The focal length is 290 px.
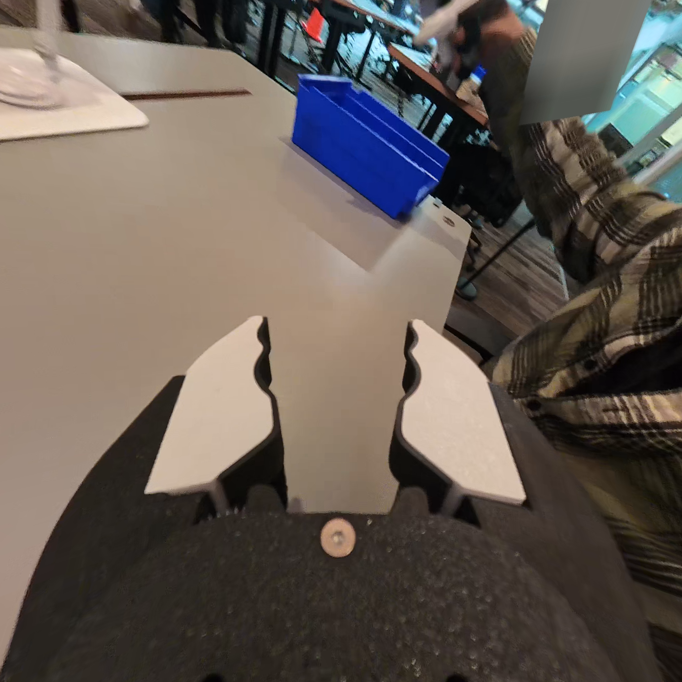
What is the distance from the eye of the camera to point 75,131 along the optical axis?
0.342m

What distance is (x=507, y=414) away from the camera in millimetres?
79

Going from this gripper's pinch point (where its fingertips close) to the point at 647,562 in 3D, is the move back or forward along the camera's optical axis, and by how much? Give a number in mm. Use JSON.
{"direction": "forward", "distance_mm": 80}

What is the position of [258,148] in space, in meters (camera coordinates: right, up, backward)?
(-0.147, 0.344, -0.510)

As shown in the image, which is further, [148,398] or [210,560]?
[148,398]

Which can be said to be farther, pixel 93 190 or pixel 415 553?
pixel 93 190

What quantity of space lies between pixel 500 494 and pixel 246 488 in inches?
2.22

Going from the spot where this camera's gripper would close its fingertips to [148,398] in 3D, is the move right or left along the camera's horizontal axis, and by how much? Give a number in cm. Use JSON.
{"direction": "left", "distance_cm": 14.9}

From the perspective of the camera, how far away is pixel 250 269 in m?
0.343

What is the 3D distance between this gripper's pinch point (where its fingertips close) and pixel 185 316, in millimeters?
198

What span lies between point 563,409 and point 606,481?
71 mm

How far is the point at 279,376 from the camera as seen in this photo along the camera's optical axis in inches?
11.02

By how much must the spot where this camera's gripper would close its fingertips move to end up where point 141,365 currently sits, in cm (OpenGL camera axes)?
(-16.2, -3.0, -9.0)

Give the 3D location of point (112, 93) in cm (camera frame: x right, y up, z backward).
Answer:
(-32.9, 35.5, -41.2)

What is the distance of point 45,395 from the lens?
0.650 feet

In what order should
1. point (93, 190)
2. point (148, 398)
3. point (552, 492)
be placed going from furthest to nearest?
1. point (93, 190)
2. point (148, 398)
3. point (552, 492)

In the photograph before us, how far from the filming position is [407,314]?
1.385ft

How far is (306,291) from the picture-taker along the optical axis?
0.361 meters

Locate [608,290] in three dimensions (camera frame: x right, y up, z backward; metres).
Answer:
(0.322, 0.061, -0.344)

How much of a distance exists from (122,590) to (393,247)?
20.96 inches

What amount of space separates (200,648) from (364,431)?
0.256 m

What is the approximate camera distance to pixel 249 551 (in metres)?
0.047

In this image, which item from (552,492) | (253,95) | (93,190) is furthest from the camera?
(253,95)

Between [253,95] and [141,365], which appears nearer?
[141,365]

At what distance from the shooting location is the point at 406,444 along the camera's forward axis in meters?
0.071

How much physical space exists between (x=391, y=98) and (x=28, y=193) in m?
5.688

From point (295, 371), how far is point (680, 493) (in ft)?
1.086
